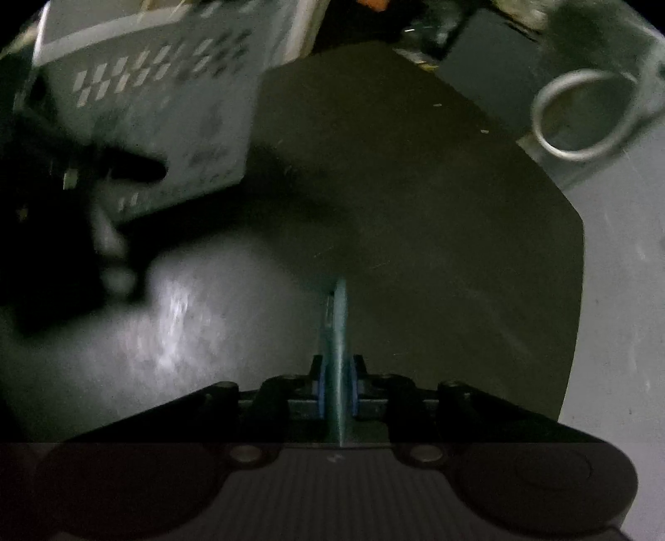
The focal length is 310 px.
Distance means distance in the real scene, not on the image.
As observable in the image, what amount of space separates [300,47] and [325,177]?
2.792ft

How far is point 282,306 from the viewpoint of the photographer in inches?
7.44

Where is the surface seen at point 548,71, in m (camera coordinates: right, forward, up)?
(0.678, 0.625, 0.696)

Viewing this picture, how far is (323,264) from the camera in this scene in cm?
20.9

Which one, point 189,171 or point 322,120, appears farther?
point 322,120

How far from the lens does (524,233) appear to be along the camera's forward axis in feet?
1.015

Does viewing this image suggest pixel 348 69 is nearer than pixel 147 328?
No

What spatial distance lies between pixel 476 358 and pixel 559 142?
66.5cm

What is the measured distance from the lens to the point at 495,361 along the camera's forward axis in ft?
0.746

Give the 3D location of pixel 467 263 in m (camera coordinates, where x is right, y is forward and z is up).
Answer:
(0.115, 0.256, 0.022)

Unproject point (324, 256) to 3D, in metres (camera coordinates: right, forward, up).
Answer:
(-0.008, 0.211, 0.022)

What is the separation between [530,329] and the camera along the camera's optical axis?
0.841 ft

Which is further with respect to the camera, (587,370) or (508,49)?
(508,49)

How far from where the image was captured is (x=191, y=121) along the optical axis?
134 mm

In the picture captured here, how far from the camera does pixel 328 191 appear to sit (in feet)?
0.768

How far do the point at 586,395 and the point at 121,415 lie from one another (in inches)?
15.51

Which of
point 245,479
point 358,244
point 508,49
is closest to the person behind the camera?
point 245,479

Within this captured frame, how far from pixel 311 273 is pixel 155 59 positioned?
0.518ft

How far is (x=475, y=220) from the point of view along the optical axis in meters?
0.282

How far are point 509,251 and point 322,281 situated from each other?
208 mm

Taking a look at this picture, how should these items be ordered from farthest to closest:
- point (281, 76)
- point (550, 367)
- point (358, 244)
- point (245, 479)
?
point (281, 76) > point (550, 367) > point (358, 244) > point (245, 479)

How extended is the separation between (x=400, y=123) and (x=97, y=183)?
11.76 inches

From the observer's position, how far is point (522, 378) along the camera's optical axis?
0.760ft
